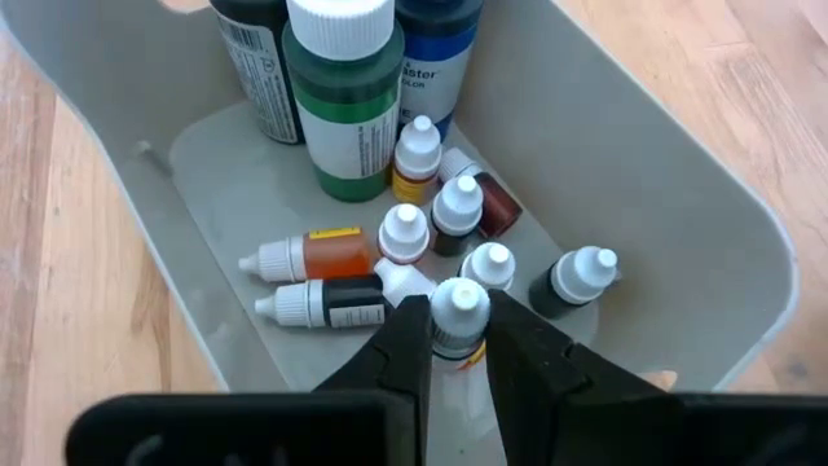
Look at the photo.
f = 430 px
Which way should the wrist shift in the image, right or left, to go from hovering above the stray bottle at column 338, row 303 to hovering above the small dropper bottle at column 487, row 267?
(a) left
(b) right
(b) right
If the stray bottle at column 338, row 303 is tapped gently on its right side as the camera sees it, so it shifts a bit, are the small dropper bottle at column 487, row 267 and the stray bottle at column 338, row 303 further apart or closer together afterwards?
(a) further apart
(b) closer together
(a) further apart
